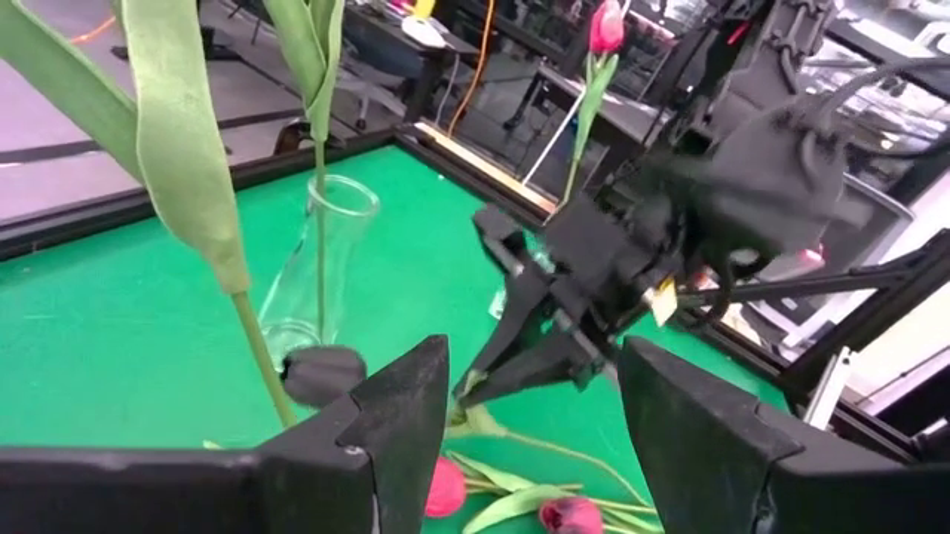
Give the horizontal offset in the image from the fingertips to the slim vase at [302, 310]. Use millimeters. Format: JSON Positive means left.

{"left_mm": 137}

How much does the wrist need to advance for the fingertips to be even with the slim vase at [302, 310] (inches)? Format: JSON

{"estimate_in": 8.5}

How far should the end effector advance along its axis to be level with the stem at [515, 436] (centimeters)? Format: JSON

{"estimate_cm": 23.5}

